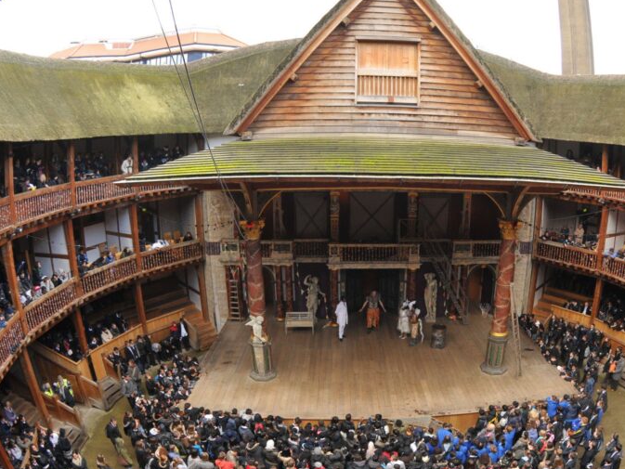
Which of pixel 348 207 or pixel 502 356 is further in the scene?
pixel 348 207

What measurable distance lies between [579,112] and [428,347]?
1192cm

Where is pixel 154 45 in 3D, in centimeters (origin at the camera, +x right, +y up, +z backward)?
(-1620, 1959, -5867)

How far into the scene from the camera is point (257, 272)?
62.1ft

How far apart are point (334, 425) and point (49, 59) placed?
17.0 metres

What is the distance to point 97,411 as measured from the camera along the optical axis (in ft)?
64.4

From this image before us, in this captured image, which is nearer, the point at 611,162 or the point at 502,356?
the point at 502,356

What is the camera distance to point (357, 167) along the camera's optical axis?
15.3 meters

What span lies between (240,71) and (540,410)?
18526mm

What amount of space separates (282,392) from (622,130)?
16370 millimetres

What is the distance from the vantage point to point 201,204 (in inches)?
990

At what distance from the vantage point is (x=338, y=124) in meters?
19.6

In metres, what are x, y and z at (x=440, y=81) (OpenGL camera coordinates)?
(4.62, 5.50, -19.12)

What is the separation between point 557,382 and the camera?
1813cm

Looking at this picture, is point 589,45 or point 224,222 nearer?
point 224,222

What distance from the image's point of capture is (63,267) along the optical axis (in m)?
22.1

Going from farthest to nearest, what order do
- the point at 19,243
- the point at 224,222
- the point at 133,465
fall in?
the point at 224,222, the point at 19,243, the point at 133,465

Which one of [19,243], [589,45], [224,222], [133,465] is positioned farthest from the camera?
[589,45]

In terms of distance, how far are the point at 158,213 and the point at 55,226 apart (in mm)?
5005

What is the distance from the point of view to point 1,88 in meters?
18.0

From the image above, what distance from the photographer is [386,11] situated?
18.8 meters

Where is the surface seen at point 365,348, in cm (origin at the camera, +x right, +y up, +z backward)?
(210, -447, -2099)

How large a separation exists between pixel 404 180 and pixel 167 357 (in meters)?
12.9
